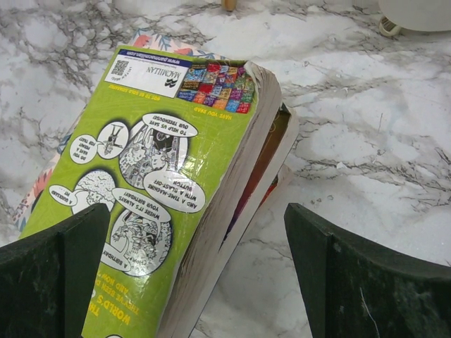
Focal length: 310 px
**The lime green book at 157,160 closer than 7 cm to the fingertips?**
yes

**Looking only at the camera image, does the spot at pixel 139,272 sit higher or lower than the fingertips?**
lower

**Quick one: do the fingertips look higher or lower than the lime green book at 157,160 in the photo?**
lower

